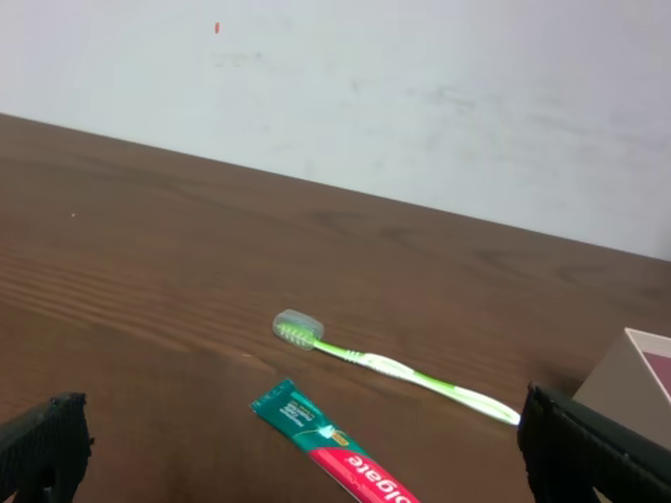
Estimate how far from the lens the spot at (466, 143) is.
=> Its depth is about 58.7cm.
What's the depth of the spot at (659, 60) in this frame?
=> The depth is 52.8cm.
Determine whether the spot at (175, 363) is positioned at a distance of less than 72cm from the camera.
=> Yes
Estimate the camera's range to the spot at (631, 113).
=> The spot at (631, 113) sits about 55.7cm away.
Is the spot at (18, 443) in front of the spot at (410, 48), as seen from the camera?
=> Yes
Tell me the distance from the camera to the spot at (639, 268).
=> 60.9cm from the camera.
Now find how far the spot at (659, 60) is from the spot at (639, 268).
=> ~24.8cm
